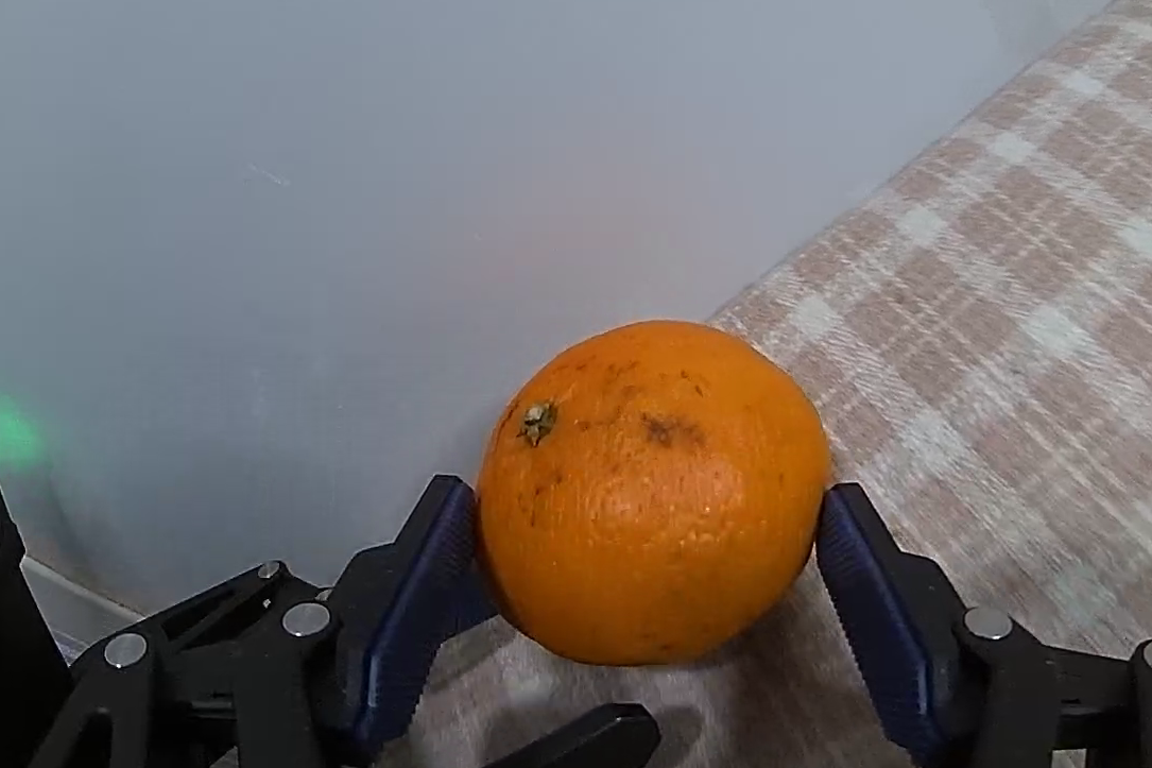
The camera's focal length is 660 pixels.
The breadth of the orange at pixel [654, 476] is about 57 mm.
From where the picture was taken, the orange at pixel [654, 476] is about 94 mm away.
